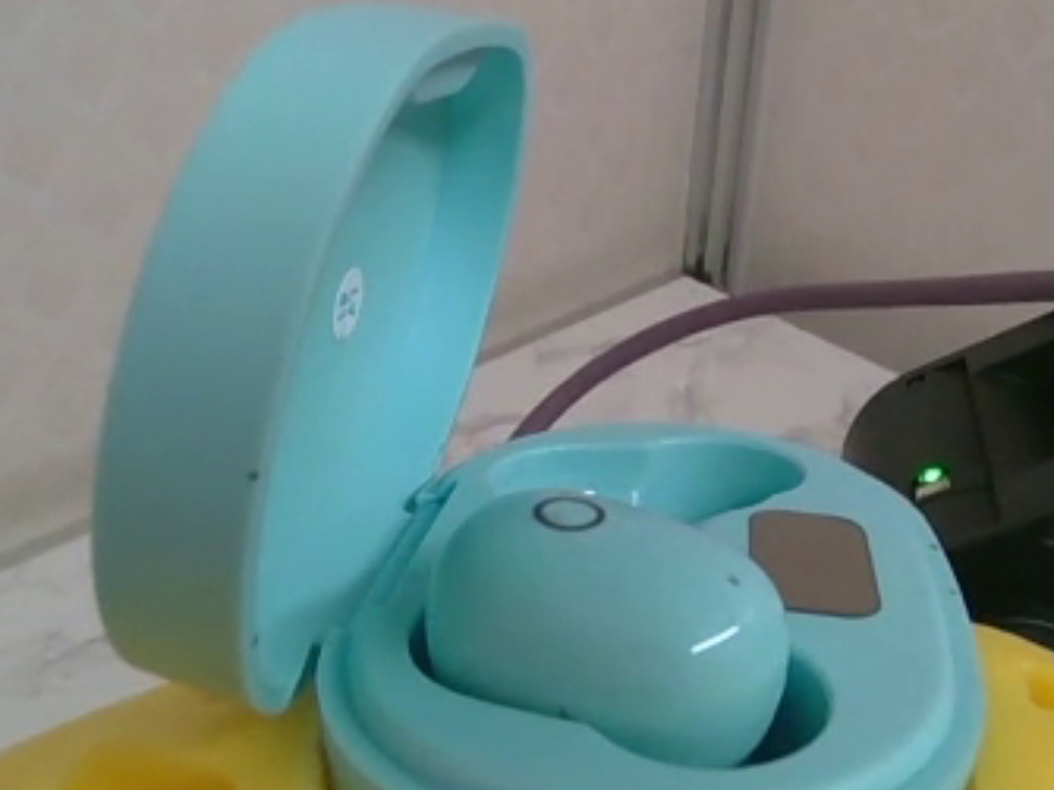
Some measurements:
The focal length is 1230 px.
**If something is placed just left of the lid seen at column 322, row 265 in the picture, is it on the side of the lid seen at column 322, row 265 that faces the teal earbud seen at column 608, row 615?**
No

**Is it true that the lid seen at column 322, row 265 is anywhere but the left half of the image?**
No

